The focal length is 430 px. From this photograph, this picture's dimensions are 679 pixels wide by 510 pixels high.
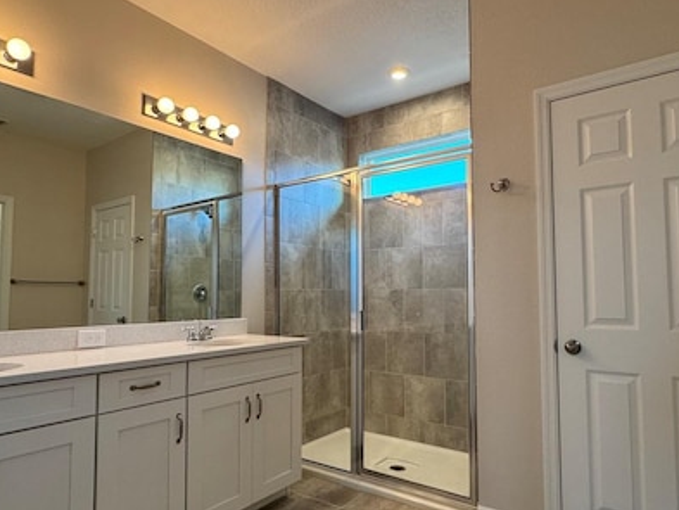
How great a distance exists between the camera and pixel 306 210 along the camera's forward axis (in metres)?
3.27

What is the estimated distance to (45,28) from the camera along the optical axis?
204cm

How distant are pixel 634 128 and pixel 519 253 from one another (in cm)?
65

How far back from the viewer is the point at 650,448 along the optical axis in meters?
1.62

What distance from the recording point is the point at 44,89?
79.2 inches

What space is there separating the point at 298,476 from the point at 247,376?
0.70 m

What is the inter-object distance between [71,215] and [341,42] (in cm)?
182

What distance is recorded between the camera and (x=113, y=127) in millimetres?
2245

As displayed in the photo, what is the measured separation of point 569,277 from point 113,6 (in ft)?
8.46

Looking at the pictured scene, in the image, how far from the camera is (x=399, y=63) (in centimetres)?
295

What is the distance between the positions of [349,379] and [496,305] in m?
1.52

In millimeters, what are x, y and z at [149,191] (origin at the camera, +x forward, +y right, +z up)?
(2393, -1035, 340)

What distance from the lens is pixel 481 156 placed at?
6.86ft

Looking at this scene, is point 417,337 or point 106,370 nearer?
point 106,370

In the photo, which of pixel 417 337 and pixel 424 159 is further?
pixel 417 337

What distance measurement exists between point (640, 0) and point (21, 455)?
2764 mm

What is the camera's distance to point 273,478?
2141mm

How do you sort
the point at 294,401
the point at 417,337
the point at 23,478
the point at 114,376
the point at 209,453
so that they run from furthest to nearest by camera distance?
the point at 417,337 > the point at 294,401 > the point at 209,453 > the point at 114,376 > the point at 23,478

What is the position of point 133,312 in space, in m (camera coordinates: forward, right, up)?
(2.25, -1.07, -0.31)

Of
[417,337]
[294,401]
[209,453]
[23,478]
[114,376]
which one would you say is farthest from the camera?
[417,337]

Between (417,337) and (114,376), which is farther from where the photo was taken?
(417,337)

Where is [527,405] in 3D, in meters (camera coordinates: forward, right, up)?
(1.87, 0.84, -0.67)

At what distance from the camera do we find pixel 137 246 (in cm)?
231
